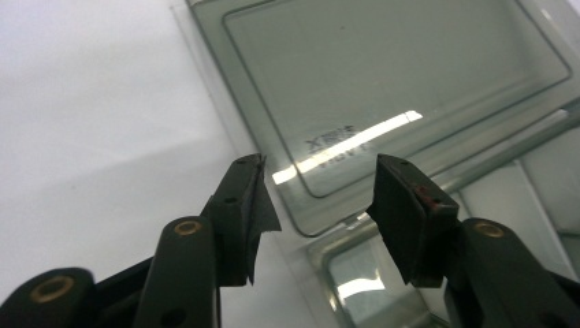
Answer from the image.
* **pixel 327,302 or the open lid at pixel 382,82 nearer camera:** Pixel 327,302.
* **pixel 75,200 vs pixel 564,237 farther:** Pixel 564,237.
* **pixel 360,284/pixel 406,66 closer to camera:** Pixel 360,284.
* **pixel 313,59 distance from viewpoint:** 16.2 cm.
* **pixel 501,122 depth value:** 18.0 cm.
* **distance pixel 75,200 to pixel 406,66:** 18.5 cm.
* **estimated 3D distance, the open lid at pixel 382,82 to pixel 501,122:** 8.0 cm.
